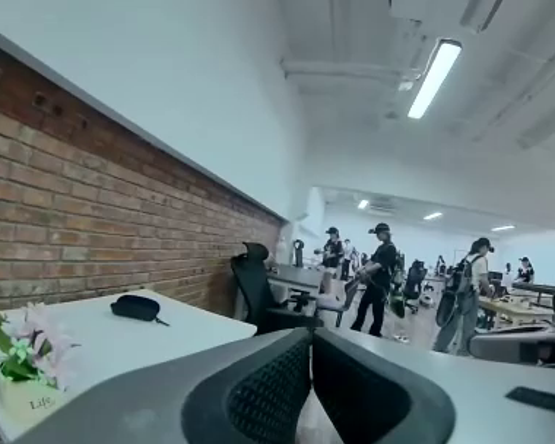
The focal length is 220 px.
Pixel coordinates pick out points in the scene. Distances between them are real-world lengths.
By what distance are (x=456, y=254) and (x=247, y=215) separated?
4.938m

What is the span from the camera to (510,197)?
2668 millimetres

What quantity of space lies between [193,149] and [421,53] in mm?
2057

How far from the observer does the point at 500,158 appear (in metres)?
2.737

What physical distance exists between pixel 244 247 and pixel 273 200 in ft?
2.157

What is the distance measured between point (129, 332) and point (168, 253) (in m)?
0.683

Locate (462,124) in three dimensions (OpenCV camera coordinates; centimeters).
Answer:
(294.3, -160.4, 268.6)

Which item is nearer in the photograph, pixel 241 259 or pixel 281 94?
pixel 241 259

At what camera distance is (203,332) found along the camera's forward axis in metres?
0.732

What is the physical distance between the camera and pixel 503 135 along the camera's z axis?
8.145 ft

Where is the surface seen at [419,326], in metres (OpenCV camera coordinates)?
(2.801, 2.127, 3.647)

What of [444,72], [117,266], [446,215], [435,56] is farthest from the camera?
[446,215]

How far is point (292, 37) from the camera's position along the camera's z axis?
1972 mm

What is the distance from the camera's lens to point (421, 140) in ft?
10.318

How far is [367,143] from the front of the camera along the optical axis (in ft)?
11.160

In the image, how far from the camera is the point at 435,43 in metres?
1.233

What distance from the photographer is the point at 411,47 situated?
1555 millimetres

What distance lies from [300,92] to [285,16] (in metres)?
1.121

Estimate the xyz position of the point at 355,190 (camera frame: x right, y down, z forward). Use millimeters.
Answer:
(1268, -518, 3441)

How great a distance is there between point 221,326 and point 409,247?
16.152 feet

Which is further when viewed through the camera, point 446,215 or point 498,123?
point 446,215

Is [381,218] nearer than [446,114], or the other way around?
[446,114]

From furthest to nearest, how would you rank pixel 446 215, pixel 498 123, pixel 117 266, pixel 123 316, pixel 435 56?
pixel 446 215
pixel 498 123
pixel 435 56
pixel 117 266
pixel 123 316
